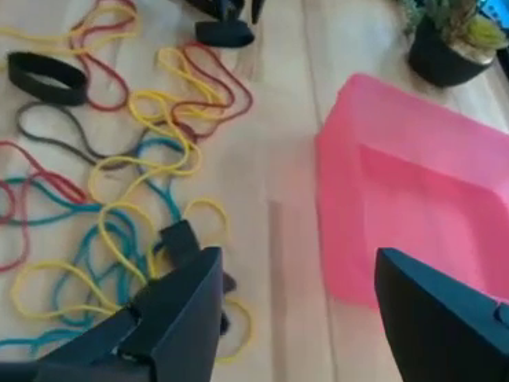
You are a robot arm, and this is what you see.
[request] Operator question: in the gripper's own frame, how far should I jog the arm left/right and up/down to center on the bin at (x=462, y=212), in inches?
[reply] It's 7.2 in right and 4.6 in down in the gripper's frame.
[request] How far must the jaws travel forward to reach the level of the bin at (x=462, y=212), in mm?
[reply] 316 mm in the pointing direction.
